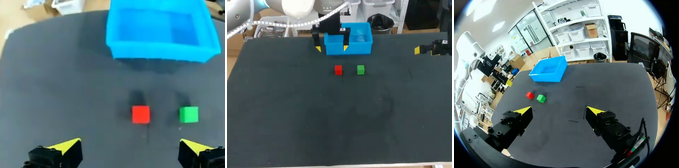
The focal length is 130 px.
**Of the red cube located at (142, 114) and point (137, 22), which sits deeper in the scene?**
Point (137, 22)

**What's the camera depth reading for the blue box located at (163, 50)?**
23.7 cm

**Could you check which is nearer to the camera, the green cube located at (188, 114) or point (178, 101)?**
The green cube located at (188, 114)

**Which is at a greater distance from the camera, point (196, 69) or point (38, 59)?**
Point (38, 59)

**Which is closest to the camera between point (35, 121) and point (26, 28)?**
Point (35, 121)

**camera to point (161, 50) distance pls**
24.0 cm

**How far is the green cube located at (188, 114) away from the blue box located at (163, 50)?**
13.4 cm

